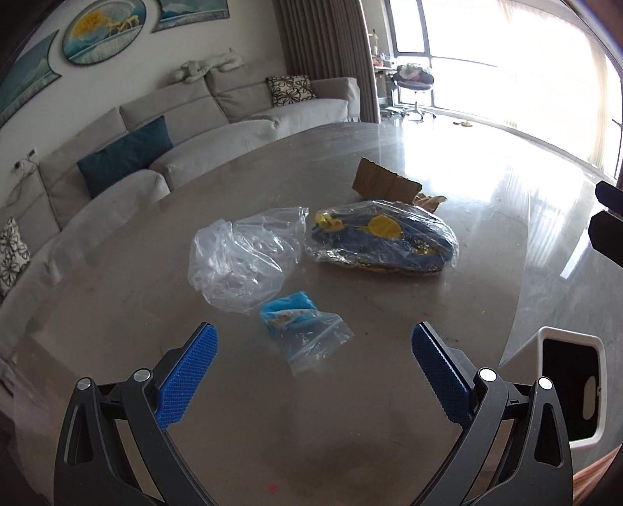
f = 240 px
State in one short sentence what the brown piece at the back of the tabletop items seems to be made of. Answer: It seems to be made of cardboard.
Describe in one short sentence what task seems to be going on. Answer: A two-fingered gripper seems to be getting ready to pick up plastic-wrapped items and packaging from a table.
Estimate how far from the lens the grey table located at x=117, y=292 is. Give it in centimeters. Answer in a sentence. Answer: The grey table located at x=117, y=292 appears at a camera distance of 25.9 cm.
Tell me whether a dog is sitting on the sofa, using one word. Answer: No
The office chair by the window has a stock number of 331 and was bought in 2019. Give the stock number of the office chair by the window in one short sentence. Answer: The office chair's stock number is 331.
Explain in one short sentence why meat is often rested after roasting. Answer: Resting lets the juices settle back through the meat so that fewer run out when it is cut.
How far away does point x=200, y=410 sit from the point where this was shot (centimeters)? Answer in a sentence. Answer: Relative to the camera, point x=200, y=410 sits at a depth of 14.1 cm.
